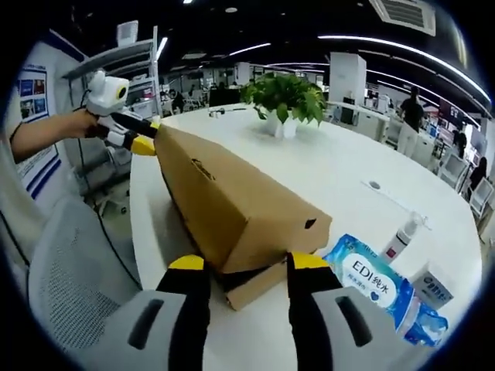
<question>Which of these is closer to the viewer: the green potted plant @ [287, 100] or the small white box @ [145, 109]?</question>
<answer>green potted plant</answer>
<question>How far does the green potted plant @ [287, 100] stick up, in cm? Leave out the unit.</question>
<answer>25.4</answer>
